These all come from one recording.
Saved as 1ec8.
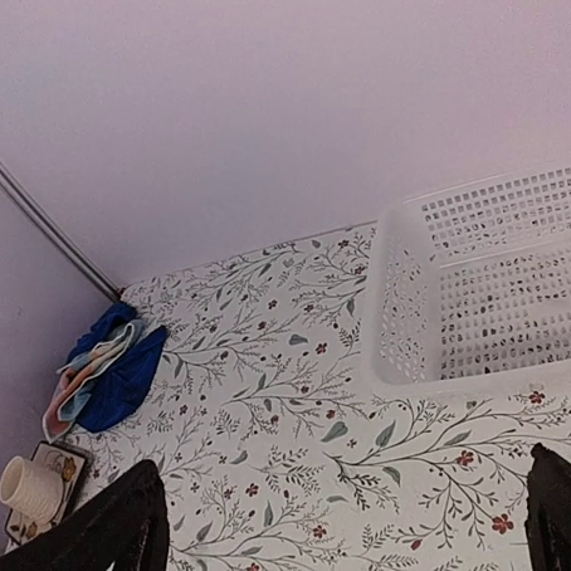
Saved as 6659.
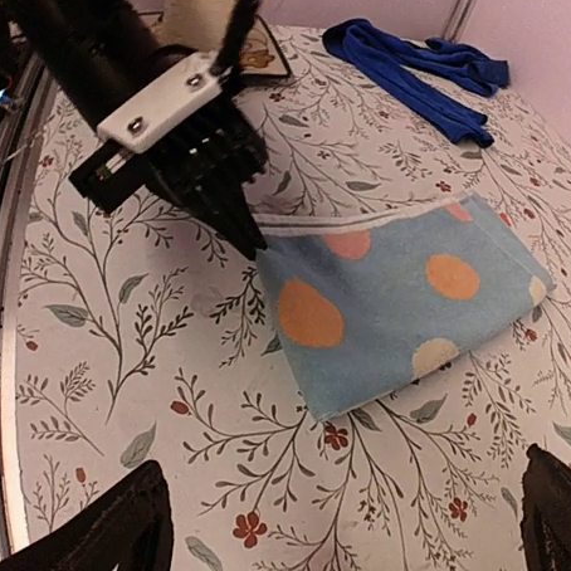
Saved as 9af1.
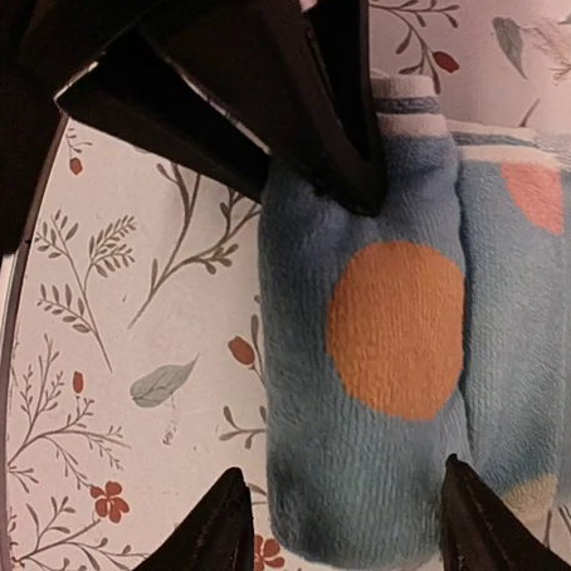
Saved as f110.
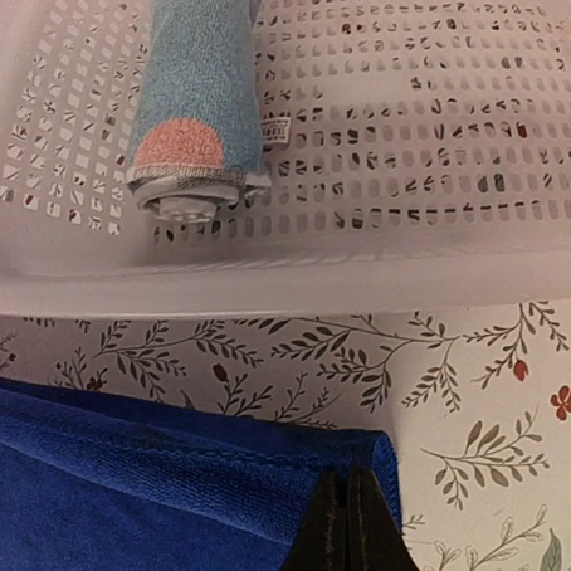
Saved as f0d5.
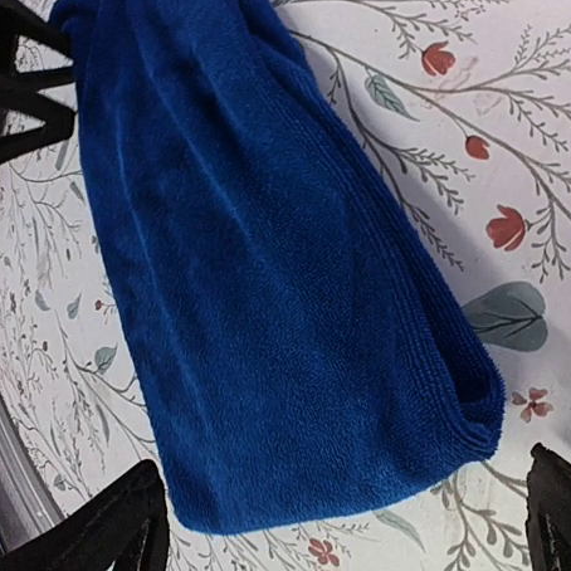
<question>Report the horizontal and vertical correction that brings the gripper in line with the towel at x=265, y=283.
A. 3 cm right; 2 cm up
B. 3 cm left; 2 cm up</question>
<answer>B. 3 cm left; 2 cm up</answer>
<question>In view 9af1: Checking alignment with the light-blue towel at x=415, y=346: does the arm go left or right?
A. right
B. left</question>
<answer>A. right</answer>
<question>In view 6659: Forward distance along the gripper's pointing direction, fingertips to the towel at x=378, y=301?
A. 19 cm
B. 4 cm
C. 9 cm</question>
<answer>A. 19 cm</answer>
